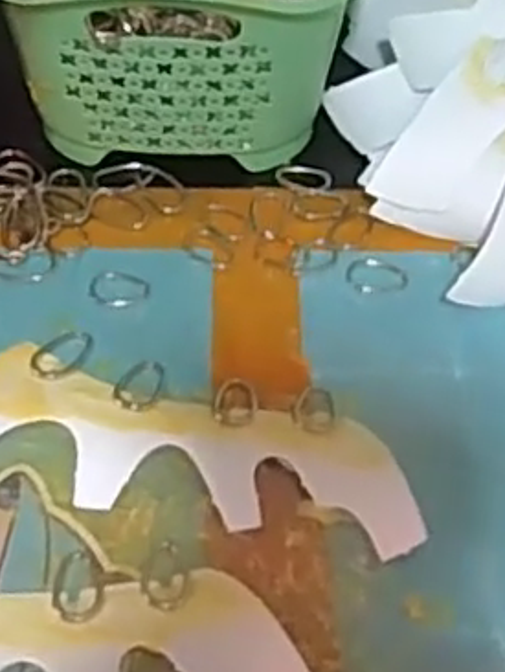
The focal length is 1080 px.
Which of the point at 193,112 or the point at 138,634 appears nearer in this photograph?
the point at 138,634

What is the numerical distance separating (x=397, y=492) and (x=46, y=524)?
0.14m

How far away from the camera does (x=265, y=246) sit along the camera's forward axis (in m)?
0.54

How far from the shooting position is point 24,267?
530mm

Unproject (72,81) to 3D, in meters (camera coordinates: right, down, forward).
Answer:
(-0.088, -0.124, 0.511)

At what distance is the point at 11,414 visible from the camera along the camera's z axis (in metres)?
0.47

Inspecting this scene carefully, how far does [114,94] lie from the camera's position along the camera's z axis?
517mm

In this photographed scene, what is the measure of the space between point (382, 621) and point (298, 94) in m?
0.26

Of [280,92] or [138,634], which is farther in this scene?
[280,92]

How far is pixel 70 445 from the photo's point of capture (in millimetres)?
460

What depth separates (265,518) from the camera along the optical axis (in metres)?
0.45

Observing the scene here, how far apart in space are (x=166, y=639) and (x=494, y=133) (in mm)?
277

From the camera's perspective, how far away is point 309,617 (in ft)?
1.41

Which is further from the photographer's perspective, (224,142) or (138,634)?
(224,142)

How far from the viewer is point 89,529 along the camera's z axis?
1.475 feet

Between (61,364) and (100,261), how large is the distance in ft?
0.21

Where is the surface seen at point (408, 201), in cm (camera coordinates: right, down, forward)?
(7.7, -6.7, 52.9)

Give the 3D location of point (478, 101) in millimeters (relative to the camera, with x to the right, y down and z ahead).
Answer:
(111, -116, 524)

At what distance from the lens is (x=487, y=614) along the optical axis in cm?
43.6

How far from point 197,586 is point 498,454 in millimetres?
139

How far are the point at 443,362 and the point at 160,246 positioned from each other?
14.9 cm
